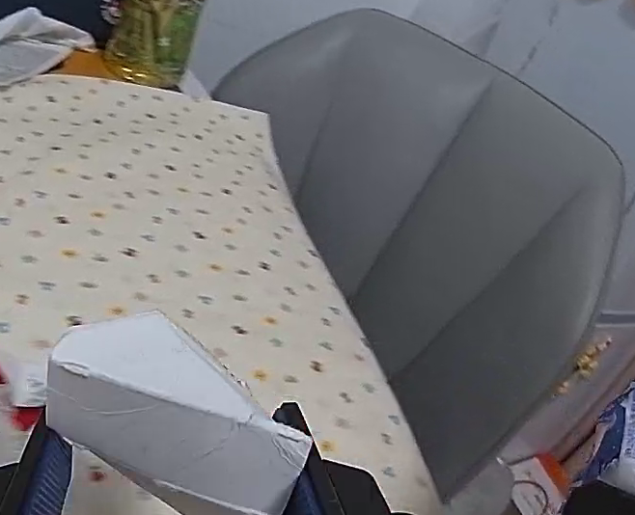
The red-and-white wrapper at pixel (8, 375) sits 215 mm from the camera.
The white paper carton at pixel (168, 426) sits 103 mm from the camera.
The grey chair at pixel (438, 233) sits 622 mm from the camera.
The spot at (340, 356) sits 341 mm from the camera.
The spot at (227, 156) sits 499 mm from the camera.
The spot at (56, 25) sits 552 mm from the camera.
